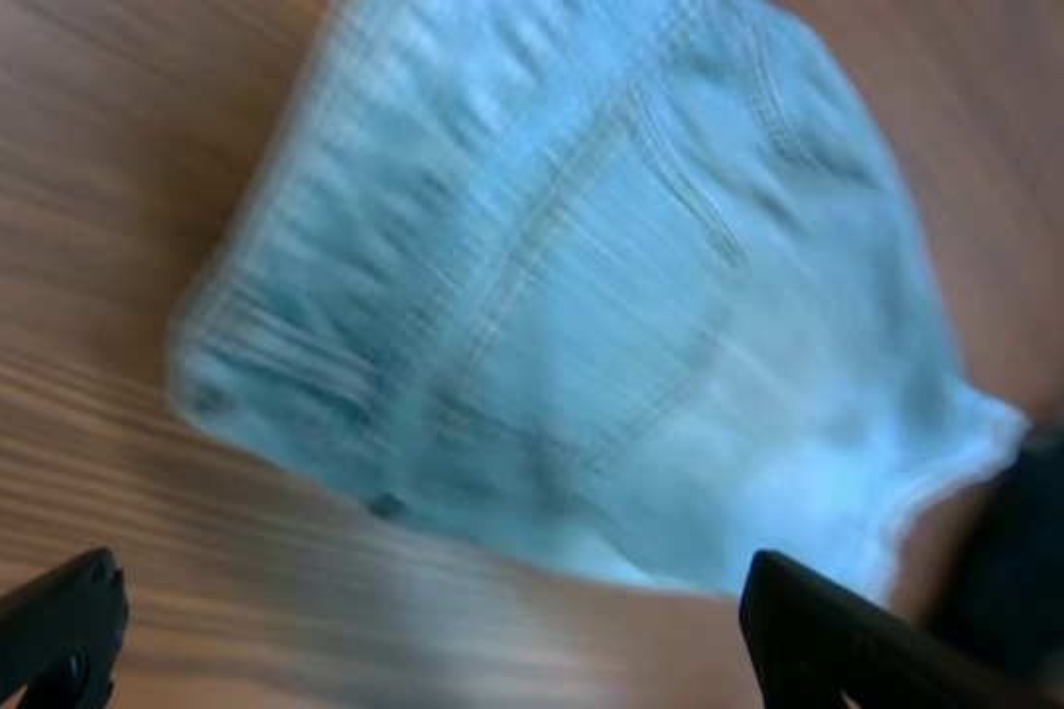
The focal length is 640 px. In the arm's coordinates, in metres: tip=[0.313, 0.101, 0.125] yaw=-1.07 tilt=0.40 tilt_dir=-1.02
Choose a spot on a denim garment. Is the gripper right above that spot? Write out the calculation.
Denim garment: at (562, 323)
Spot straight below the gripper: (299, 336)
Gap right in the picture ≈ 0.105 m
Gap up in the picture ≈ -0.022 m (measured in the arm's xy plane; from this camera angle, the point appears above the landing spot)
Picture right, in the arm's axes = (cos(yaw), sin(yaw)) = (cos(-1.07), sin(-1.07)) = (0.480, -0.877)
Picture up, in the arm's axes = (-sin(yaw), cos(yaw)) = (0.877, 0.480)
Move = gap right * picture right + gap up * picture up = 0.105 * (0.480, -0.877) + (-0.022) * (0.877, 0.480) = (0.031, -0.103) m
Target = tip + move = (0.313, 0.101) + (0.031, -0.103) = (0.344, -0.002) m
Distance to move = sqrt(0.031^2 + (-0.103)^2) = 0.108 m
Lined up (within 0.02 m)? 0.108 >= 0.02, so no
